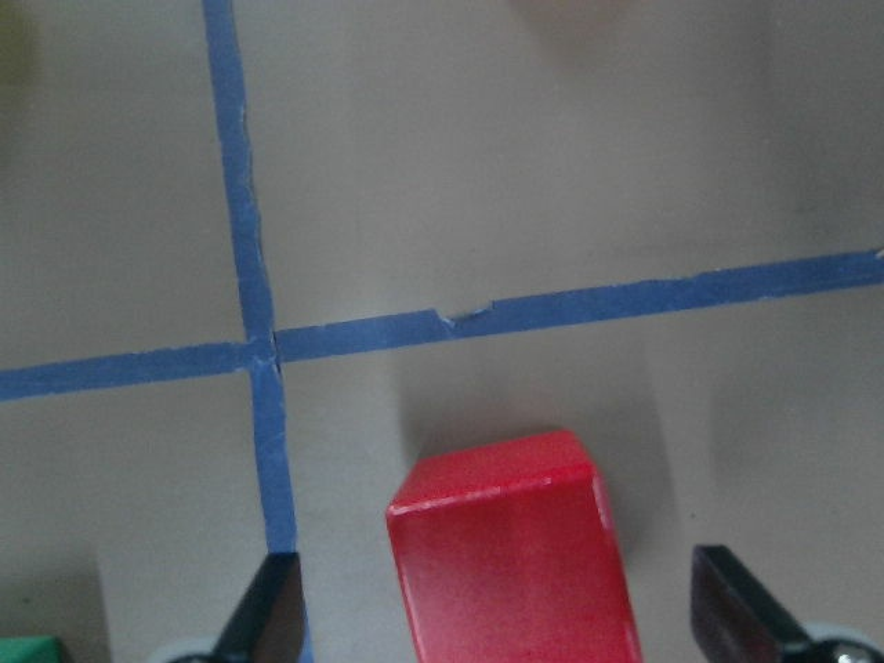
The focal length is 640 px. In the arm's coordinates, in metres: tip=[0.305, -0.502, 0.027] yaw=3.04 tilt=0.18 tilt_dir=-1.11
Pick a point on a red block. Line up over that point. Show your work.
Red block: pixel (510, 553)
Where the gripper would land: (492, 562)
Offset right in the picture: about 0.004 m
Offset up in the picture: about 0.008 m
Picture right, in the arm's axes = (cos(yaw), sin(yaw)) = (cos(3.04), sin(3.04)) = (-0.995, 0.101)
Picture up, in the arm's axes = (-sin(yaw), cos(yaw)) = (-0.101, -0.995)
Move = offset right * picture right + offset up * picture up = 0.004 * (-0.995, 0.101) + 0.008 * (-0.101, -0.995) = (-0.005, -0.008) m
Target = tip + move = (0.305, -0.502) + (-0.005, -0.008) = (0.300, -0.510) m
Length of the move = sqrt((-0.005)^2 + (-0.008)^2) = 0.009 m
Lined up already (within 0.02 m)? 0.009 < 0.02, so yes
